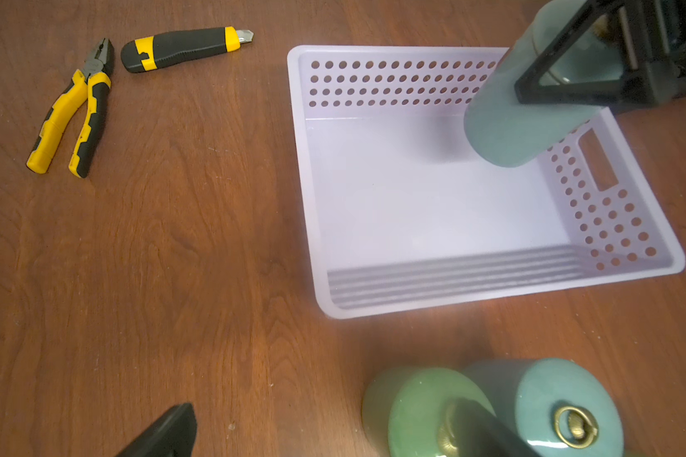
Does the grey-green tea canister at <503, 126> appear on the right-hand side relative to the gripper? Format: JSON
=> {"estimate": true}
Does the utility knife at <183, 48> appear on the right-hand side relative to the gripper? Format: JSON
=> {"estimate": false}
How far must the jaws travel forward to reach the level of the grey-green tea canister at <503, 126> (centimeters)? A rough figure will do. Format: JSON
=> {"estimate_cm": 19}
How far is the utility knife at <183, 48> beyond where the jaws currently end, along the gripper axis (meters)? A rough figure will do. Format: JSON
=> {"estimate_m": 0.35}
